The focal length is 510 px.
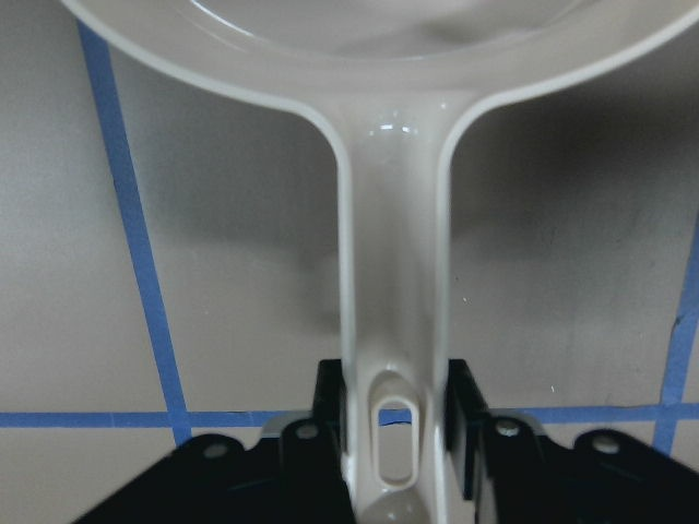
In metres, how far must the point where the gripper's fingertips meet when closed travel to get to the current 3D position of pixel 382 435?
0.10

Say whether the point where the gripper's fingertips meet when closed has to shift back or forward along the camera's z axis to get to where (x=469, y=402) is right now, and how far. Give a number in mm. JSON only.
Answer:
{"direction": "back", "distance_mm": 32}

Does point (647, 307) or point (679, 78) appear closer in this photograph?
point (679, 78)

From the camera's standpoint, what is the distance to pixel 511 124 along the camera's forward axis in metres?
0.20

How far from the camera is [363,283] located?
0.16m

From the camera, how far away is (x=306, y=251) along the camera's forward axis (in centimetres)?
21.7

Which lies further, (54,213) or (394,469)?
(394,469)

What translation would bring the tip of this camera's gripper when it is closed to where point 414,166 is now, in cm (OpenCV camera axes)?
(0.6, -6.8, 0.0)

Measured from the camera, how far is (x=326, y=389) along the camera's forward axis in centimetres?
13.4

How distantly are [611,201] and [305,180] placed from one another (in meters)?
0.12

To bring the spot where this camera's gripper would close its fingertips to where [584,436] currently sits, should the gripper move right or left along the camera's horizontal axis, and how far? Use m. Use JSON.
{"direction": "right", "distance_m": 0.036}

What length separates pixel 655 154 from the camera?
197mm

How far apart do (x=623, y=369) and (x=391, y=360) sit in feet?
0.44

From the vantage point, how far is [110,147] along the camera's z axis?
20.3cm

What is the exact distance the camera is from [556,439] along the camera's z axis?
250mm

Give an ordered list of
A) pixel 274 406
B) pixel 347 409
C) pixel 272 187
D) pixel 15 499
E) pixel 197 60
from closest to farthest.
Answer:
pixel 347 409 → pixel 197 60 → pixel 272 187 → pixel 274 406 → pixel 15 499

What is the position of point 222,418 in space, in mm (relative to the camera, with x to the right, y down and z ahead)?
(-67, 78, 252)

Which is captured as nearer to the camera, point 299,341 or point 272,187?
point 272,187

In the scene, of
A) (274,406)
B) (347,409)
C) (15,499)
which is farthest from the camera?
(15,499)

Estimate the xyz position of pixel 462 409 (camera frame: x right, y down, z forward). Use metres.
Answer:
(0.026, 0.037, 0.126)

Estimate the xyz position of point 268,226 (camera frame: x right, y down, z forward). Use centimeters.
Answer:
(-3.8, -1.4, 21.3)

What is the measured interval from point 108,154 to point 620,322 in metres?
0.23

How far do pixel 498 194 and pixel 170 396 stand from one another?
0.588ft

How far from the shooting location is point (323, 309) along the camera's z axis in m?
0.23

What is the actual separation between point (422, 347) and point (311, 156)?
3.52 inches

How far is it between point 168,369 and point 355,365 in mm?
129

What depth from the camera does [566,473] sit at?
0.310ft
